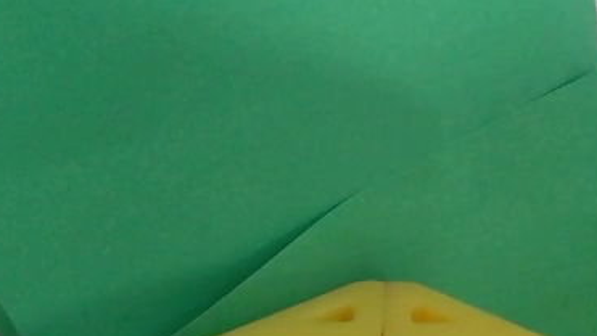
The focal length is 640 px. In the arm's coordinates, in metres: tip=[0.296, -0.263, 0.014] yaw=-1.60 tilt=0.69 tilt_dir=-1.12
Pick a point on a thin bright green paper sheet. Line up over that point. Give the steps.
Thin bright green paper sheet: at (237, 20)
Where the gripper would land: (381, 309)
Error right in the picture ≈ -0.021 m
Error up in the picture ≈ 0.043 m
Picture right, in the arm's axes = (cos(yaw), sin(yaw)) = (cos(-1.60), sin(-1.60)) = (-0.029, -1.000)
Picture up, in the arm's axes = (-sin(yaw), cos(yaw)) = (1.000, -0.029)
Move = error right × picture right + error up × picture up = -0.021 × (-0.029, -1.000) + 0.043 × (1.000, -0.029) = (0.044, 0.020) m
Target = tip + move = (0.296, -0.263) + (0.044, 0.020) = (0.340, -0.243) m
Length of the move = √(0.044² + 0.020²) = 0.048 m
Already lined up (within 0.02 m)? 0.048 ≥ 0.02, so no
